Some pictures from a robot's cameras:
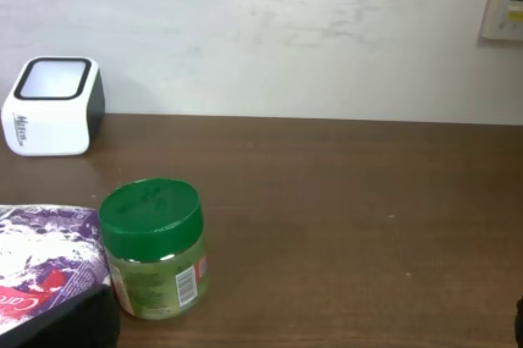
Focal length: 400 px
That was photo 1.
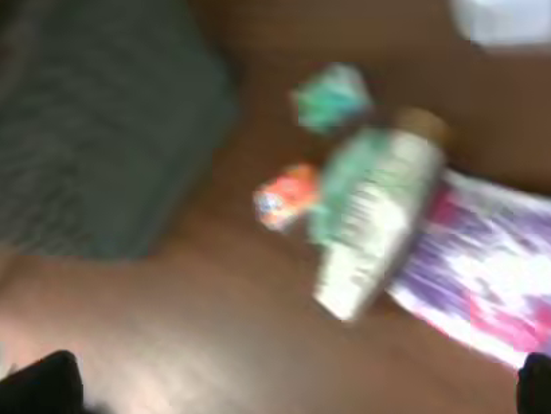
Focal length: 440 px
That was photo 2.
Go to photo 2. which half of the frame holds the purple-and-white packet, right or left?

right

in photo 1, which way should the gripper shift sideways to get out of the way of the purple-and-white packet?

right

